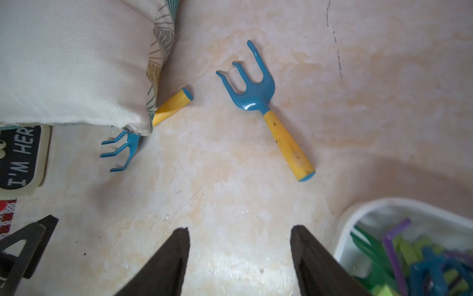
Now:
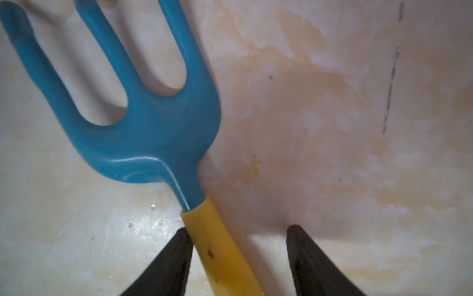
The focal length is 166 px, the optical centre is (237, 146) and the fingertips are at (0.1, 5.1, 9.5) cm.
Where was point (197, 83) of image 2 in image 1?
[266, 77]
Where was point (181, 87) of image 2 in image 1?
[261, 81]
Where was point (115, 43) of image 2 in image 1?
[243, 71]
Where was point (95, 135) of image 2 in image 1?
[238, 97]
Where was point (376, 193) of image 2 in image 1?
[346, 102]
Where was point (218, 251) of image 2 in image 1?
[276, 123]
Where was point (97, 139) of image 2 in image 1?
[239, 98]
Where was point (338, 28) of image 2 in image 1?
[313, 51]
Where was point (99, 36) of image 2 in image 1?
[239, 71]
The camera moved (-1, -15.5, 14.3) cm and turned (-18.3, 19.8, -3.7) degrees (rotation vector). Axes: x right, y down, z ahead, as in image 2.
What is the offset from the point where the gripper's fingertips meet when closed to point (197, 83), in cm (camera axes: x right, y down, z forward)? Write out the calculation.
Match in image 1: (266, 77)
Lens distortion: small, but non-square pixels can throw off triangulation
Estimated depth ≈ 8.4 cm
Right of the camera ≈ -2.0 cm
Down from the camera ≈ -3.0 cm
Offset = (right, down, depth) − fingertips = (-2.0, -3.0, 8.4) − (0.1, 5.1, 9.5) = (-2.1, -8.1, -1.1) cm
Is that point where the fingertips would close? no
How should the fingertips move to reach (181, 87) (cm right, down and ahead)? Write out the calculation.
Match in image 1: (261, 81)
Lens distortion: small, but non-square pixels can throw off triangulation
Estimated depth ≈ 8.9 cm
Right of the camera ≈ -3.0 cm
Down from the camera ≈ -2.9 cm
Offset = (right, down, depth) − fingertips = (-3.0, -2.9, 8.9) − (0.1, 5.1, 9.5) = (-3.1, -8.0, -0.6) cm
Is that point where the fingertips would close? no
